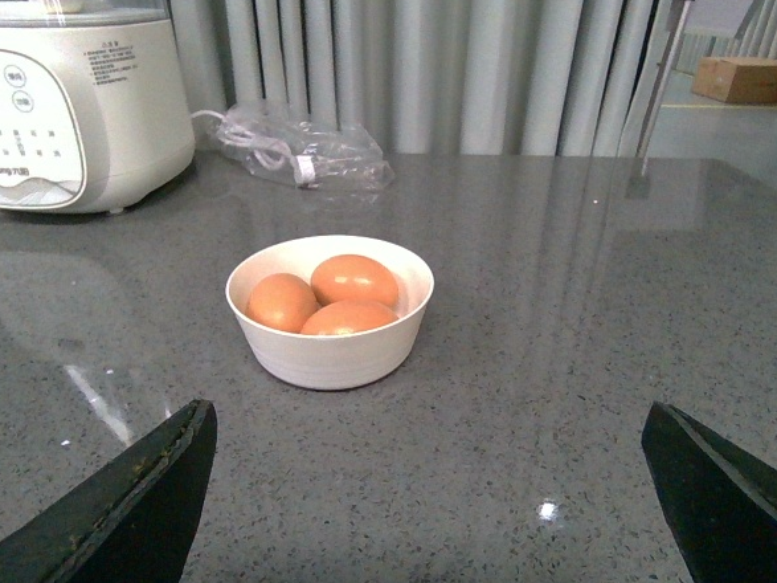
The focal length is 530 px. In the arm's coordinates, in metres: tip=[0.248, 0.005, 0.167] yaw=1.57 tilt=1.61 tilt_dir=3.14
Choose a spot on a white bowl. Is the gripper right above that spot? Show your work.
White bowl: at (319, 362)
Spot straight below the gripper: below the picture
Error right in the picture ≈ -0.040 m
Error up in the picture ≈ 0.144 m
Picture right, in the arm's axes = (cos(yaw), sin(yaw)) = (cos(1.57), sin(1.57)) = (0.001, 1.000)
Picture up, in the arm's axes = (-sin(yaw), cos(yaw)) = (-1.000, 0.001)
Move = error right × picture right + error up × picture up = -0.040 × (0.001, 1.000) + 0.144 × (-1.000, 0.001) = (-0.144, -0.040) m
Target = tip + move = (0.248, 0.005) + (-0.144, -0.040) = (0.104, -0.035) m
Distance to move = √((-0.144)² + (-0.040)²) = 0.149 m
Lined up (within 0.02 m)? 0.149 ≥ 0.02, so no
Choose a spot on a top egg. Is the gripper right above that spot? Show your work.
Top egg: at (348, 276)
Spot straight below the gripper: below the picture
Error right in the picture ≈ -0.028 m
Error up in the picture ≈ 0.214 m
Picture right, in the arm's axes = (cos(yaw), sin(yaw)) = (cos(1.57), sin(1.57)) = (0.001, 1.000)
Picture up, in the arm's axes = (-sin(yaw), cos(yaw)) = (-1.000, 0.001)
Move = error right × picture right + error up × picture up = -0.028 × (0.001, 1.000) + 0.214 × (-1.000, 0.001) = (-0.214, -0.028) m
Target = tip + move = (0.248, 0.005) + (-0.214, -0.028) = (0.034, -0.023) m
Distance to move = √((-0.214)² + (-0.028)²) = 0.216 m
Lined up (within 0.02 m)? 0.216 ≥ 0.02, so no
